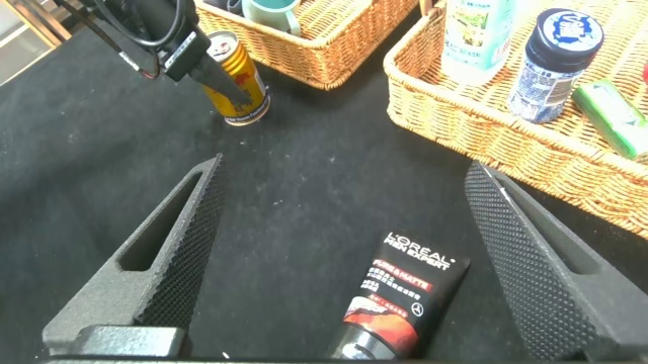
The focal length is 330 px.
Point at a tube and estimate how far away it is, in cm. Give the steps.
Pixel: (415, 274)
Opposite edges: (360, 288), (427, 322)
Size in the image = √((427 − 360)² + (322 − 288)²) = 75 px
True size ≈ 5.3 cm
Distance = focal length × true size / size in the image = 330 × 5.3 / 75 = 23.3 cm
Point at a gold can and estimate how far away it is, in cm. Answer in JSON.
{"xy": [226, 51], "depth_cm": 34.6}
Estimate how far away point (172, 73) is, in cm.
30.0
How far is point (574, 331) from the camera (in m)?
0.071
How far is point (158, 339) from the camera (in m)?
0.065
